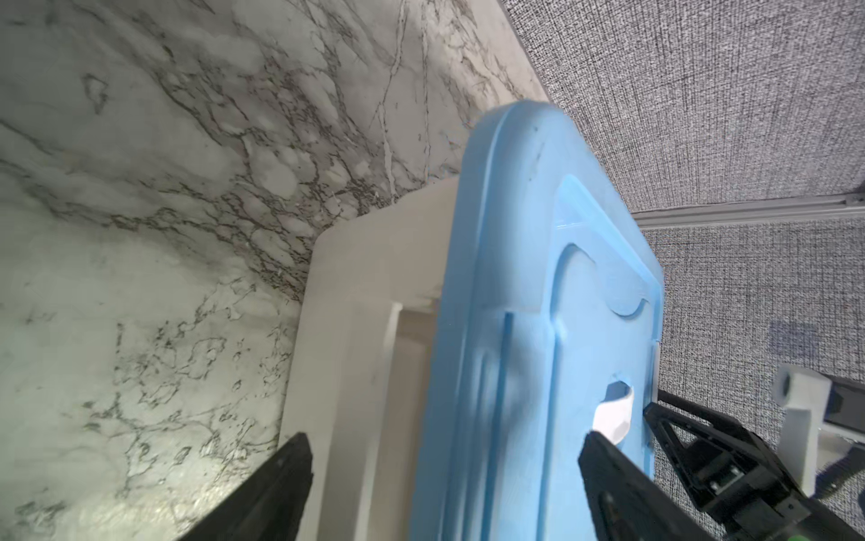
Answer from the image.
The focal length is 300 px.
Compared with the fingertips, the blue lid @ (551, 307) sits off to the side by 43 millimeters right.
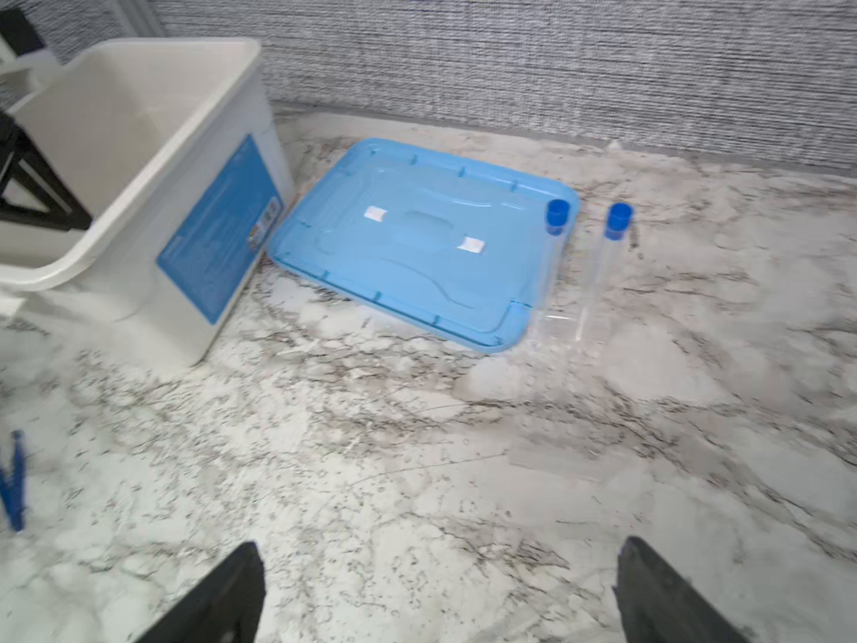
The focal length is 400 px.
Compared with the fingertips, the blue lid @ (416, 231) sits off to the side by 16 millimeters left.
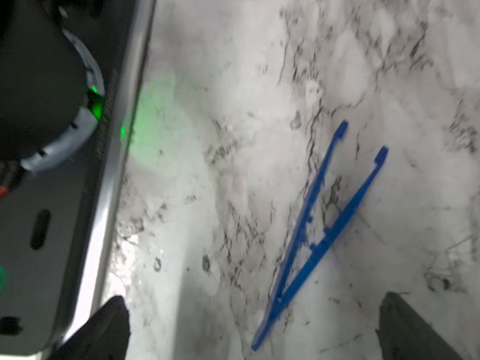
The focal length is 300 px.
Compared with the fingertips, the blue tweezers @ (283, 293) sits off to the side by 17 millimeters right.
